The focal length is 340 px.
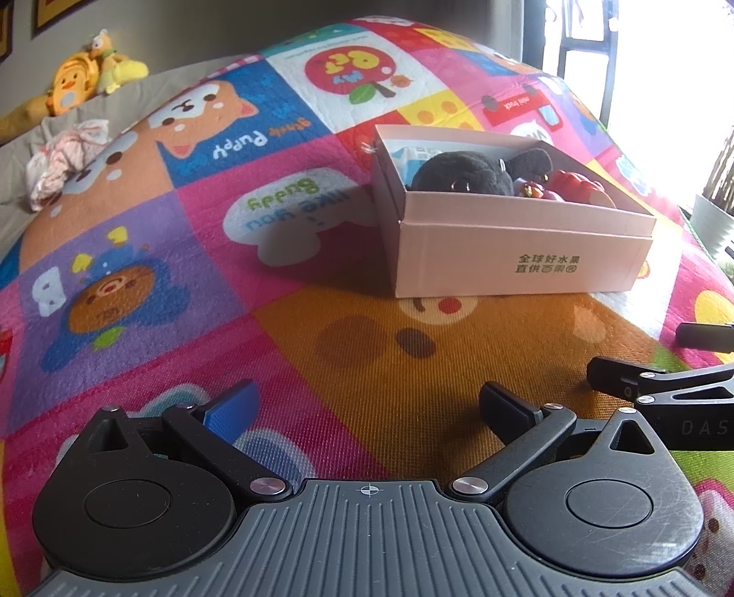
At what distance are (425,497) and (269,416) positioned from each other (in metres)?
0.105

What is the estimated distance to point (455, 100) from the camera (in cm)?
40.8

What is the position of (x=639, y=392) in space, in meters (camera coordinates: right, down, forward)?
(0.111, 0.037, 0.105)

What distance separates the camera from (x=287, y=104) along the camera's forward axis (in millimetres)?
371

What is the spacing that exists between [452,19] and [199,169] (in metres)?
0.789

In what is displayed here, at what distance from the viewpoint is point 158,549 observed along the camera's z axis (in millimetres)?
38

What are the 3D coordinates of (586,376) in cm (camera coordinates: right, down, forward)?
(11.8, 4.0, 15.6)

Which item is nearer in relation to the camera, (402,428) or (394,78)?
(402,428)

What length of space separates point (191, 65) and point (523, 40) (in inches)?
39.50

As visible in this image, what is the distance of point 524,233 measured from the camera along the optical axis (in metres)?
0.181

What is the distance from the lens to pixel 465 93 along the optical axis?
0.413 m

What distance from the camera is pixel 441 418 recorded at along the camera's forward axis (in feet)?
0.479

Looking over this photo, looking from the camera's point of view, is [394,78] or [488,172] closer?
[488,172]

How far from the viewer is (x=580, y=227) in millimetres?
182

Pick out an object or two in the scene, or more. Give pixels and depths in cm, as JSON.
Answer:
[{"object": "red toy", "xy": [574, 186], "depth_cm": 21.7}, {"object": "pink cardboard box", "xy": [519, 262], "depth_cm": 19.4}, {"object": "black plush toy", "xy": [464, 172], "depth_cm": 17.9}]

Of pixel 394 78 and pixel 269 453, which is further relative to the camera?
pixel 394 78

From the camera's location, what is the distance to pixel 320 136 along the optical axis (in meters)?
0.364

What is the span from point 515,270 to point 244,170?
0.278 m
